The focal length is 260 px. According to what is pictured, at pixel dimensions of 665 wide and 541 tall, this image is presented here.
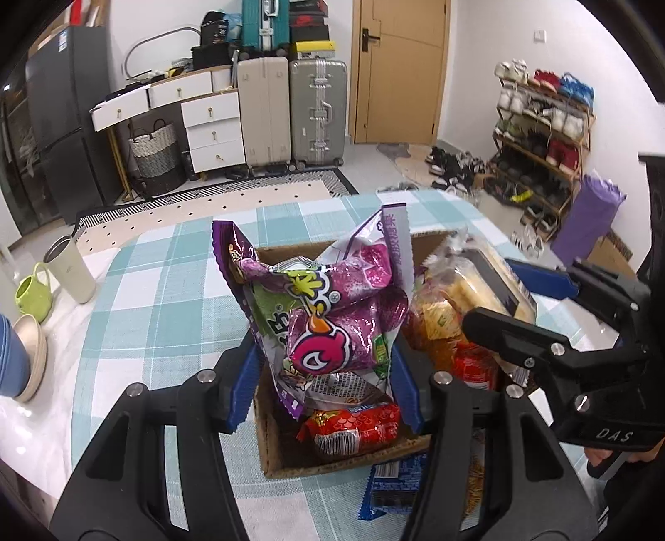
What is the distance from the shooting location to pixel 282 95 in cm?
153.7

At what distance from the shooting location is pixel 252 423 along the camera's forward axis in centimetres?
24.0

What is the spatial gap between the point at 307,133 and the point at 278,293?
6.349 ft

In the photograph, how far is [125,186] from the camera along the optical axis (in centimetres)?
165.7

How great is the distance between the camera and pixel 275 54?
137.3 centimetres

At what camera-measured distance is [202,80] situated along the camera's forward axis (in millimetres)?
1287

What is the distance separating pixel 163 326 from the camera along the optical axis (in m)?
0.324

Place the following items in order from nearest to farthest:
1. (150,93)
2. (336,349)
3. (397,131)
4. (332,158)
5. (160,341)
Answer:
(336,349) → (160,341) → (150,93) → (332,158) → (397,131)

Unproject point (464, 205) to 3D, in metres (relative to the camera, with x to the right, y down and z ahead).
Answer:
(0.380, -0.155, 0.620)

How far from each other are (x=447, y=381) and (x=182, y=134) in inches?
89.49

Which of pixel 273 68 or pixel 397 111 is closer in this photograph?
pixel 273 68

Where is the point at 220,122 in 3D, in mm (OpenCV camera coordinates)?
(-771, -1012, 1553)

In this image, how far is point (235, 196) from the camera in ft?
5.471

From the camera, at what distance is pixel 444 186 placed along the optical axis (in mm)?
1901

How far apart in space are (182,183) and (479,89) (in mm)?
2932

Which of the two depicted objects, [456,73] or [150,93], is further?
[456,73]

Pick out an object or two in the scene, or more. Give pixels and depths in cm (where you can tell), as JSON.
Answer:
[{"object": "red packet", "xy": [353, 428]}, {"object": "tumbler", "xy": [70, 271]}, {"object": "open cardboard box", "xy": [270, 428]}, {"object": "purple snack bag", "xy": [328, 316], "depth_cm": 9.5}, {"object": "blue packet", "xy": [390, 487]}]

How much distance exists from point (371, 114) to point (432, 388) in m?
2.741
